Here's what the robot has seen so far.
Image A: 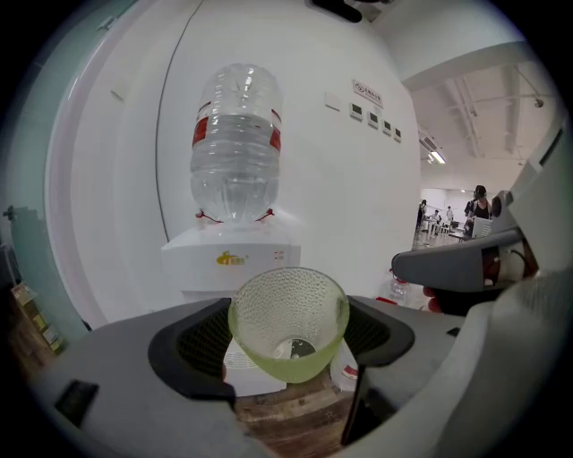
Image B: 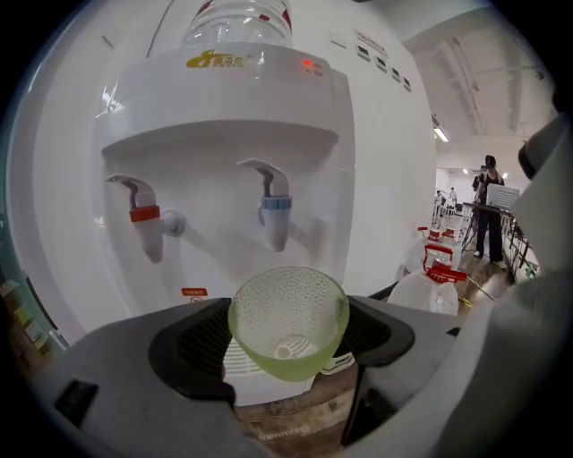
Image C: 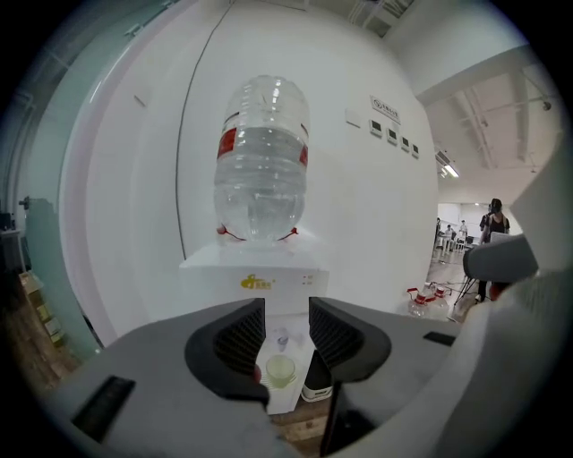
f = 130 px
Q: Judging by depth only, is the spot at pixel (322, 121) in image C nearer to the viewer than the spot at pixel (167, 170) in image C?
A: no
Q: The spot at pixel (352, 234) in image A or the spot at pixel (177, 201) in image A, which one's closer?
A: spot at pixel (177, 201) in image A
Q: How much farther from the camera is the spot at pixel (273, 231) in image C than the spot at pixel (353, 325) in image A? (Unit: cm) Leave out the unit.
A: 26.1
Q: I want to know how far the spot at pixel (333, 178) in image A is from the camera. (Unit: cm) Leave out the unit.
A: 60.8
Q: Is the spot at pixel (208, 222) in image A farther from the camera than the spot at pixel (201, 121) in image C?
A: no
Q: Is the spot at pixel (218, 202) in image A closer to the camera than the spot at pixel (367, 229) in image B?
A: yes
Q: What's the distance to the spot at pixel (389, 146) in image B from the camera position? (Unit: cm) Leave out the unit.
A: 49.0
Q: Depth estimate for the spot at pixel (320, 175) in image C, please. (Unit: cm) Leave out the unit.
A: 54.4
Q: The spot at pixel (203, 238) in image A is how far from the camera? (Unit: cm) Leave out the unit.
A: 26.8
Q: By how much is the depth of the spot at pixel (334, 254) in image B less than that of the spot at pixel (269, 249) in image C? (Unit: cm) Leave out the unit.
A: 15.2
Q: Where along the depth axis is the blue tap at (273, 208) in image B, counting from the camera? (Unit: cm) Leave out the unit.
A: 10.5
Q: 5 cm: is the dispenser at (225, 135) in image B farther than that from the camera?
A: yes
